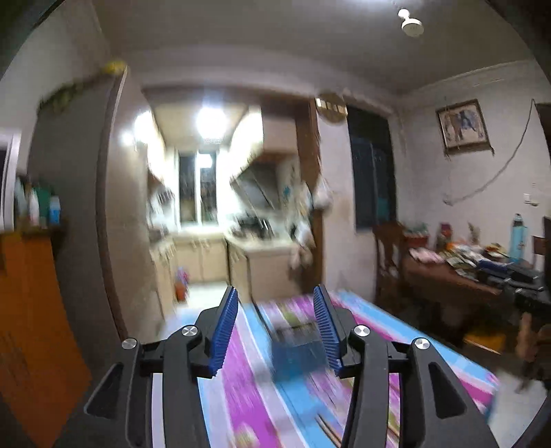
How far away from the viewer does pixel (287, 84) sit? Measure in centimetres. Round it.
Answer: roughly 152 cm
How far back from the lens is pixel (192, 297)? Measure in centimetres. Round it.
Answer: roughly 269 cm
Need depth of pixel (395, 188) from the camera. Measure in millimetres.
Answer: roughly 2231 mm
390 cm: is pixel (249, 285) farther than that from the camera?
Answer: no
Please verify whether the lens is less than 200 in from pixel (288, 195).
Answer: yes
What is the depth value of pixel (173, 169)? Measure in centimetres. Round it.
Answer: roughly 323 cm
